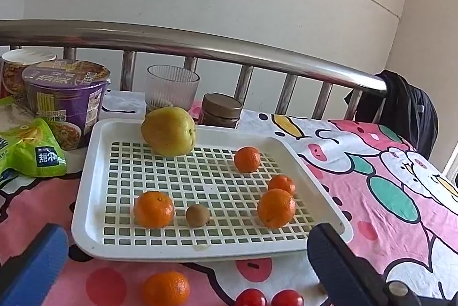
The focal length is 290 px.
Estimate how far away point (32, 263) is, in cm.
7.9
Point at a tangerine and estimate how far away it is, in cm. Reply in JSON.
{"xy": [275, 209], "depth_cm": 30.3}
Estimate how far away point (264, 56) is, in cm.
66.4
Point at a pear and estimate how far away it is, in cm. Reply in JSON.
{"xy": [168, 131], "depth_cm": 38.0}
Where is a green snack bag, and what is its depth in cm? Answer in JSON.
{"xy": [12, 139], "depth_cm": 29.3}
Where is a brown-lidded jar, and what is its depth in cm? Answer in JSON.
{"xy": [221, 109], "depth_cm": 47.6}
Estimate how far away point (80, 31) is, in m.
0.559
